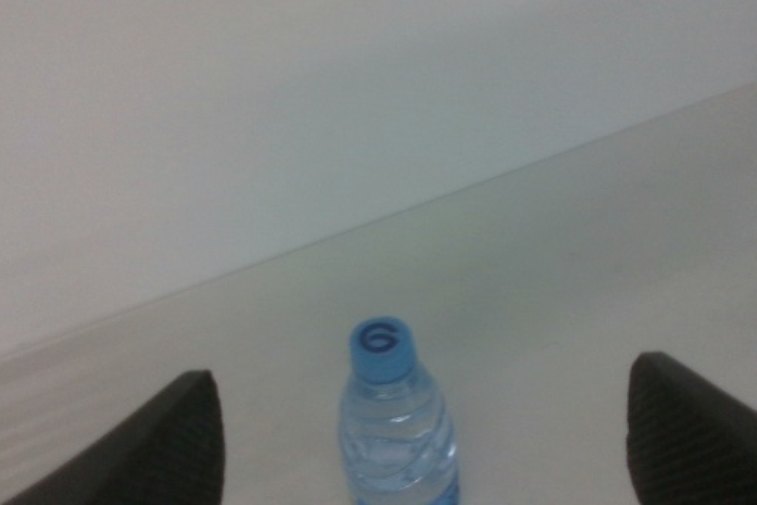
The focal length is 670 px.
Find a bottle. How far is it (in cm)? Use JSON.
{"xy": [398, 425], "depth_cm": 32.9}
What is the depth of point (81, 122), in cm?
48.5
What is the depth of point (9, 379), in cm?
56.2
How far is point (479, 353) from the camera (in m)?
0.548
